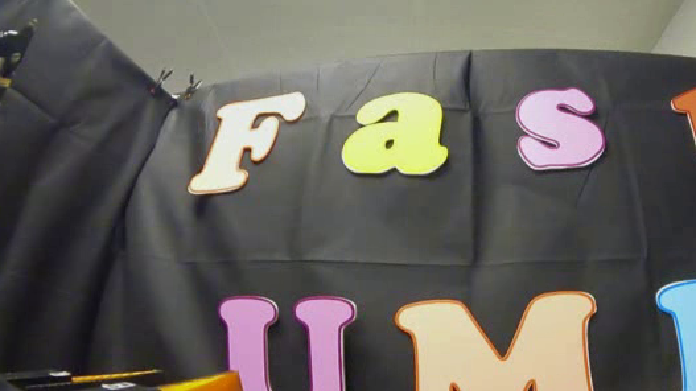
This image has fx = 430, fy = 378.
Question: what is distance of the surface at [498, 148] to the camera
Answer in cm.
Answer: approximately 89.3 cm

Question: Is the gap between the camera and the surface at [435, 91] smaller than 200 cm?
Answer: yes

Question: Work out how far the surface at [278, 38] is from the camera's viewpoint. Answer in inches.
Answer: approximately 108.7 in

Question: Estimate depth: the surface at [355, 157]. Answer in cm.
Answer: approximately 92.6 cm

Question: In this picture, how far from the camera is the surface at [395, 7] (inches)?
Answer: approximately 98.3 in

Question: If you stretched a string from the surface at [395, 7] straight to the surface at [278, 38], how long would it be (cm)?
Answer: approximately 82.9 cm

